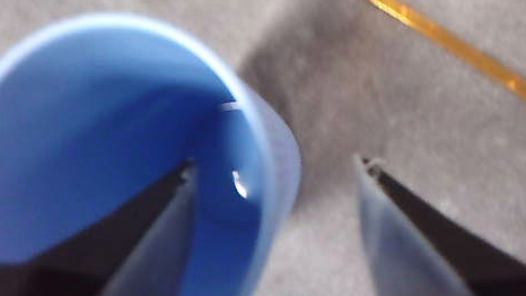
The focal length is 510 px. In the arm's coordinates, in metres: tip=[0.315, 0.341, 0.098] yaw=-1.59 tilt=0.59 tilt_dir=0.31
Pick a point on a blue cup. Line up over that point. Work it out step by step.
Blue cup: pixel (98, 103)
Going straight down, the gripper lands at: (283, 172)
Error right in the picture ≈ -0.060 m
Error up in the picture ≈ 0.021 m
Picture right, in the arm's axes = (cos(yaw), sin(yaw)) = (cos(-1.59), sin(-1.59)) = (-0.019, -1.000)
Picture up, in the arm's axes = (-sin(yaw), cos(yaw)) = (1.000, -0.019)
Move = error right * picture right + error up * picture up = -0.060 * (-0.019, -1.000) + 0.021 * (1.000, -0.019) = (0.022, 0.060) m
New position = tip + move = (0.315, 0.341) + (0.022, 0.060) = (0.337, 0.401) m
Length of the move = sqrt(0.022^2 + 0.060^2) = 0.064 m
Lined up already (within 0.02 m)? 0.064 >= 0.02, so no
